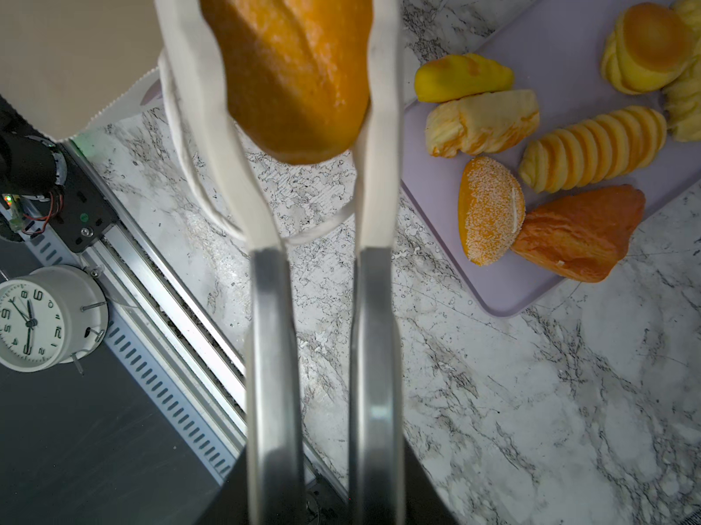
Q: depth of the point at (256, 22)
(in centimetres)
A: 6.2
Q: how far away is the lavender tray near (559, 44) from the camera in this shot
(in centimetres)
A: 35.0
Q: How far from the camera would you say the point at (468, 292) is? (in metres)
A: 0.372
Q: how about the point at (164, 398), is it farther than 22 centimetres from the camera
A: Yes
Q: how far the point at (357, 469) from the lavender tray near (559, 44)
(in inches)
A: 18.3
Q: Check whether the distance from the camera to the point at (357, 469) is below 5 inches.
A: Yes
